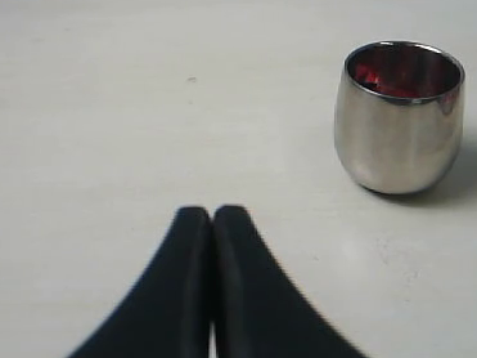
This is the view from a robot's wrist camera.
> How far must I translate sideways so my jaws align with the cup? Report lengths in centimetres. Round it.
Right: 11 cm.
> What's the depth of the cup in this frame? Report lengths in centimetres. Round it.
37 cm.
